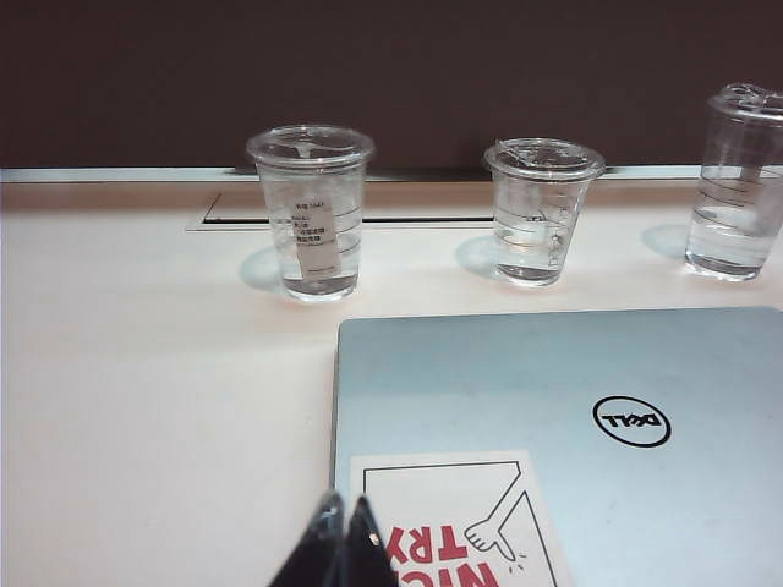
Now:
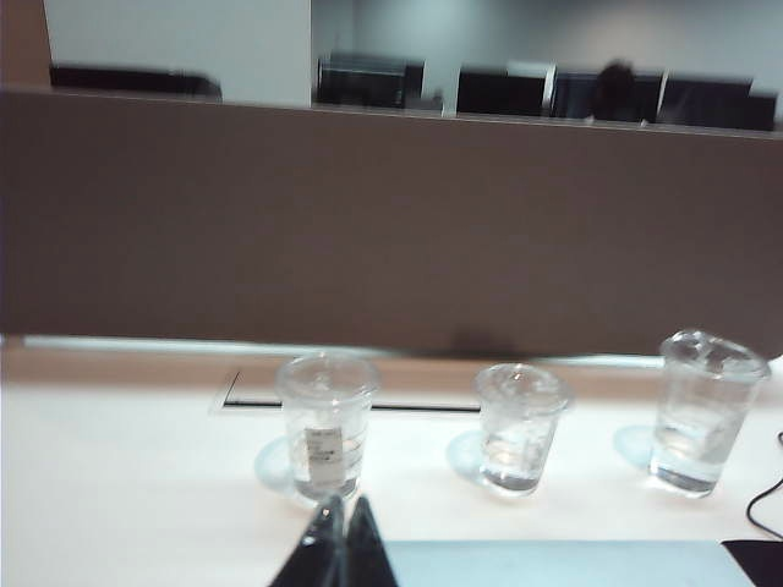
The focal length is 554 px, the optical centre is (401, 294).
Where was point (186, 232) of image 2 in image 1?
[138, 26]
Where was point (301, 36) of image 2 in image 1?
out of view
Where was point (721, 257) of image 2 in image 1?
[765, 34]
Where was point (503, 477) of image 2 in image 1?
[520, 270]
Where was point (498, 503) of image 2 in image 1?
[516, 292]
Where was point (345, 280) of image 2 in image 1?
[330, 82]
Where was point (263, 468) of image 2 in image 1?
[249, 273]
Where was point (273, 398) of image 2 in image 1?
[259, 215]
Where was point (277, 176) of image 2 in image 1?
out of view
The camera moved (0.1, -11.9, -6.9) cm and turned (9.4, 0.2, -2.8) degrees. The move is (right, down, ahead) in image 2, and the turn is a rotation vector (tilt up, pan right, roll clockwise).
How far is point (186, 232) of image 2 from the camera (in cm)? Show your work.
In image 1: (138, 26)
Lens distortion: small
With the camera's turn undone = (138, 26) rotated by (-9.4, -0.2, 2.8) degrees = (163, 119)
Disparity in y = 119 − 232 = -113 px
Pixels from centre = 119 − 294 = -175 px
Depth = (focal length × move down − pixels from centre × move ahead) / disparity = (554 × (-11.9) − (-175) × (-6.9)) / (-113) = (-6592.6 − 1207.5) / (-113) = -7800.1 / (-113) = 69.0 cm
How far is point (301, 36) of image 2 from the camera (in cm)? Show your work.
In image 1: out of view, so can't triangulate
Estimated depth ≈ 226.8 cm
